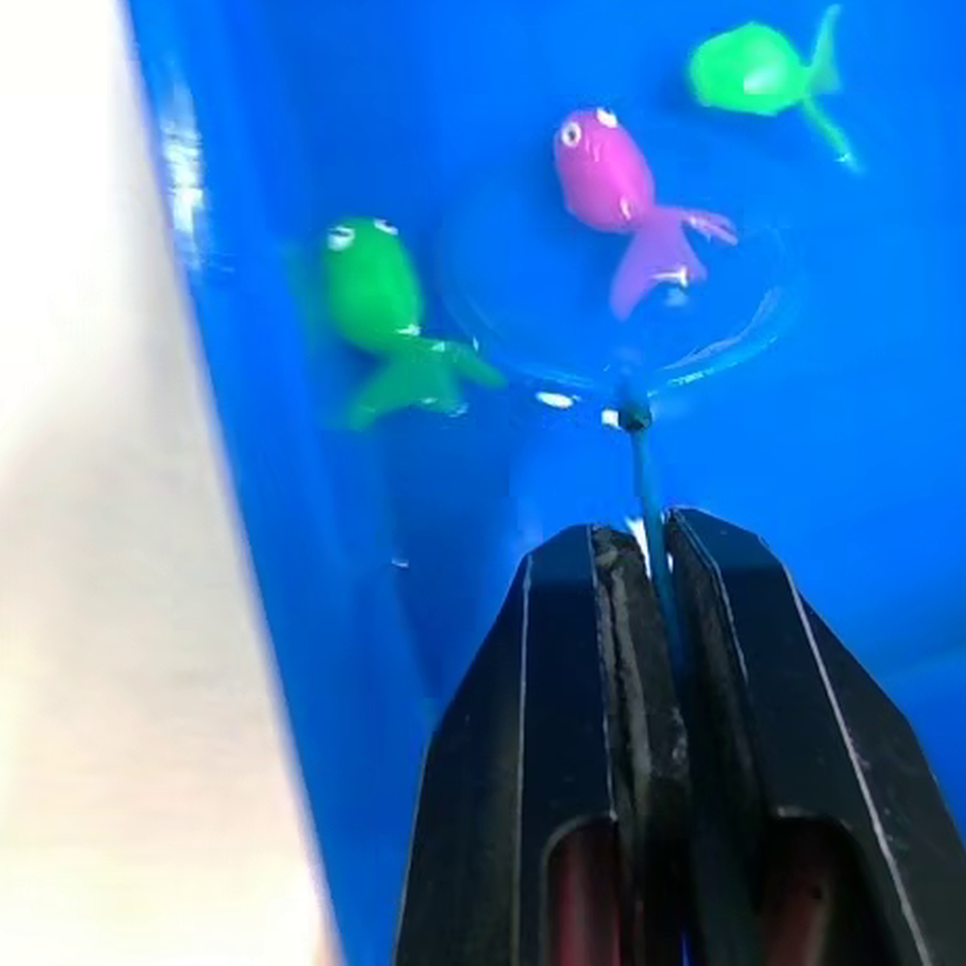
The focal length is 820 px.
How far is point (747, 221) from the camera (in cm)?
17.0
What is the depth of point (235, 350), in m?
0.094
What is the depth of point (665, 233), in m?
0.163
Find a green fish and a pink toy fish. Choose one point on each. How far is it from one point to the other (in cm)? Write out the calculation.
Green fish: at (747, 70), depth ≈ 16.2 cm
Pink toy fish: at (606, 179), depth ≈ 15.3 cm
Gap across the image ≈ 3.8 cm
Depth gap = 16.2 - 15.3 = 0.9 cm
Distance = sqrt(gap across the image^2 + depth gap^2) = sqrt(3.8^2 + 0.9^2) = 3.9 cm
